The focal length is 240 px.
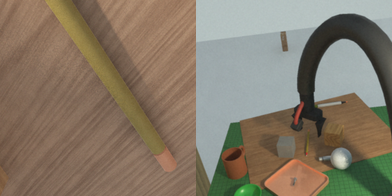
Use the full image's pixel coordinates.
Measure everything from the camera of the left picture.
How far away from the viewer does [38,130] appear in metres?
0.11

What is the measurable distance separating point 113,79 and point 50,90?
0.094 feet

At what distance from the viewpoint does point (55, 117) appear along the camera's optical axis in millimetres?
110

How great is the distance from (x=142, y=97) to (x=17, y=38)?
5.5 cm

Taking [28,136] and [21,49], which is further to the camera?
[28,136]

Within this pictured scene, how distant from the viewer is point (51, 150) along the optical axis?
0.12m

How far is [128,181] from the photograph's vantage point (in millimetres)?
129

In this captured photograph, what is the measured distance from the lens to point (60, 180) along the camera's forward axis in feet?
0.43

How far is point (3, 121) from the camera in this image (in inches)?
4.41

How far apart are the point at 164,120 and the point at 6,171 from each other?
0.09 meters

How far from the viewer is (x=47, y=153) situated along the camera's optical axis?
12.1 centimetres

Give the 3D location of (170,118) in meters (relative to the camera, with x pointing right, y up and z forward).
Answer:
(0.033, -0.009, 0.107)

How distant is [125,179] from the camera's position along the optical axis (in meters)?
0.13

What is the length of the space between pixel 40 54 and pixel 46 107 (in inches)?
0.96

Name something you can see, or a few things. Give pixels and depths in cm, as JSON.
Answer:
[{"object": "pen", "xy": [110, 78], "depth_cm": 9.0}]

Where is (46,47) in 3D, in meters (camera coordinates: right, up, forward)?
(-0.019, 0.019, 0.093)
